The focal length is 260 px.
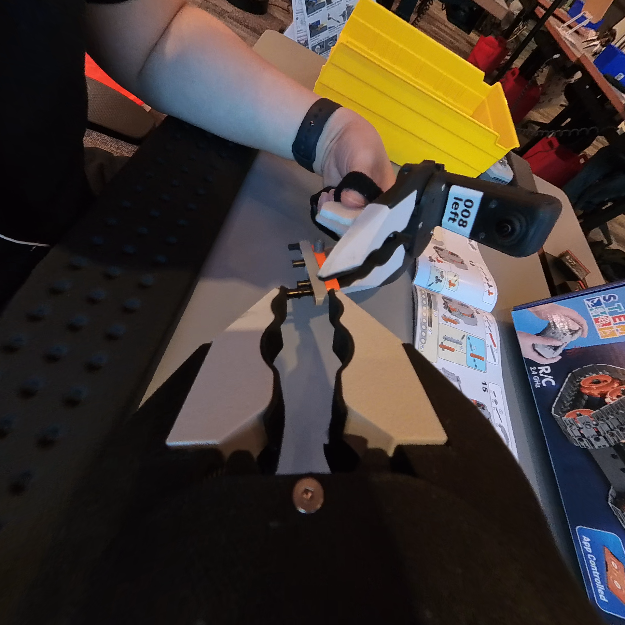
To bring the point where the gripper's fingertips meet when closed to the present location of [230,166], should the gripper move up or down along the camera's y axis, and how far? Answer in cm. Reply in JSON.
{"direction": "up", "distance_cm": 14.7}

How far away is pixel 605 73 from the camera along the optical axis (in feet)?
5.889

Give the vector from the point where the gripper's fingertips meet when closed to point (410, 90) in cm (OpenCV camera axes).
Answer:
(13.0, -27.8, 19.1)

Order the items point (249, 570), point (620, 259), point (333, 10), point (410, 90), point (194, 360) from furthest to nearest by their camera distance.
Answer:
point (620, 259) → point (333, 10) → point (410, 90) → point (194, 360) → point (249, 570)

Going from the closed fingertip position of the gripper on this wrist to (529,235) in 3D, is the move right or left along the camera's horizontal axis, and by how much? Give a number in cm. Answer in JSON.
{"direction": "right", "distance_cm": 16.1}

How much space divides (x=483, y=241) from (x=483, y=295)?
0.154 meters

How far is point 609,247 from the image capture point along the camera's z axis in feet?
7.836

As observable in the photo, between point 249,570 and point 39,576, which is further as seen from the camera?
point 39,576

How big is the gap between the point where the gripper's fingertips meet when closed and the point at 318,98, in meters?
0.229

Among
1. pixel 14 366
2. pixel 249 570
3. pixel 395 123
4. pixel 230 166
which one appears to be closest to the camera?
pixel 249 570

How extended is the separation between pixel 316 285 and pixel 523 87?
13.386 feet

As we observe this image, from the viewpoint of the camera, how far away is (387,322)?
0.293m

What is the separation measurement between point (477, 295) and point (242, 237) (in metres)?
0.303

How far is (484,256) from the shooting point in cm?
41.3

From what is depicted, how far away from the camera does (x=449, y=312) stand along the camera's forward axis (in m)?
0.319

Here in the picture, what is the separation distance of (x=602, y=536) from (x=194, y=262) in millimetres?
414

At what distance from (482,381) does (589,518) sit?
132 millimetres

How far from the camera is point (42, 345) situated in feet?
0.539

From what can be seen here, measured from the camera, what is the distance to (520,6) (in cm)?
353.0

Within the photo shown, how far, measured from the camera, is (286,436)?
0.210 m

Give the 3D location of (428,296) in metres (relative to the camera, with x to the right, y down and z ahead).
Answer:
(0.140, -0.019, 0.318)

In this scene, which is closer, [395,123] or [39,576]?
[39,576]

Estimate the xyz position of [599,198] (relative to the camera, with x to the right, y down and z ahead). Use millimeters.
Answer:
(2087, -827, 1905)

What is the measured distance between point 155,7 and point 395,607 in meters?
0.393

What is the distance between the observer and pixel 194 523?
47 mm

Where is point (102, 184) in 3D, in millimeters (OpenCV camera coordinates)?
(-274, -167, 342)
